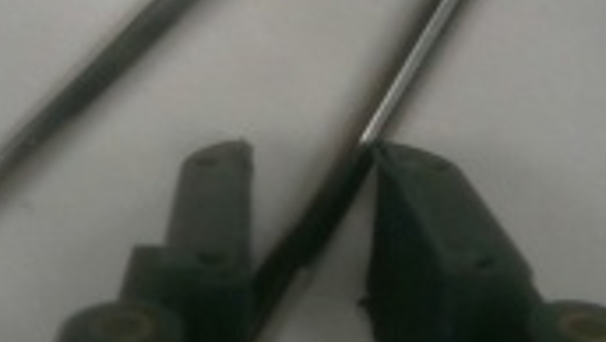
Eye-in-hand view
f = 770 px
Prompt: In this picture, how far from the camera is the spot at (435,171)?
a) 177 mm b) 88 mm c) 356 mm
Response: b

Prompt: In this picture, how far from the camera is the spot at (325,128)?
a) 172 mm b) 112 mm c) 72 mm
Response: b

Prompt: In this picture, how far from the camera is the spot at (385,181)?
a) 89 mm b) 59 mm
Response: a

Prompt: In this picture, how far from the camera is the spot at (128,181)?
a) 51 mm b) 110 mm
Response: b

